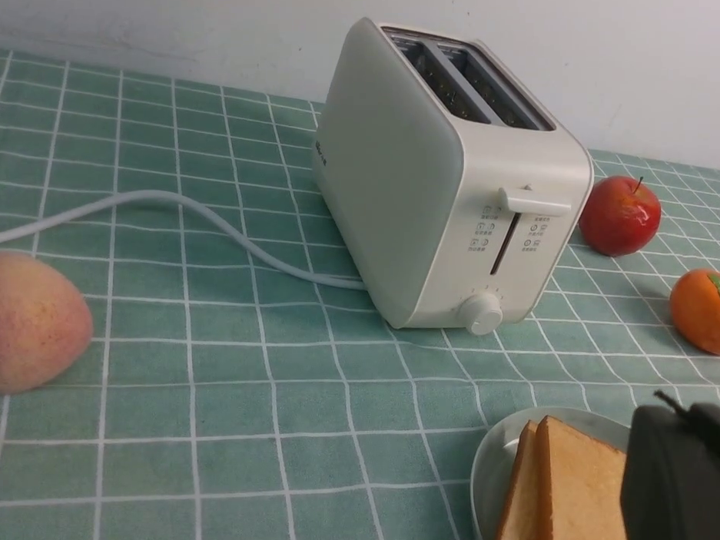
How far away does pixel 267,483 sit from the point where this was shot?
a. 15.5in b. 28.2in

a. 15.5in

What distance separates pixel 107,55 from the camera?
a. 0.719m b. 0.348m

a. 0.719m

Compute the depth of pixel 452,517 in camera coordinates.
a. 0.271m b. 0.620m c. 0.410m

c. 0.410m

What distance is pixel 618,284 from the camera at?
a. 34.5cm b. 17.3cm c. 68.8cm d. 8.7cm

c. 68.8cm

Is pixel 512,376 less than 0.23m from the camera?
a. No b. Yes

a. No

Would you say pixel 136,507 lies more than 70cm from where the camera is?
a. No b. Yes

a. No

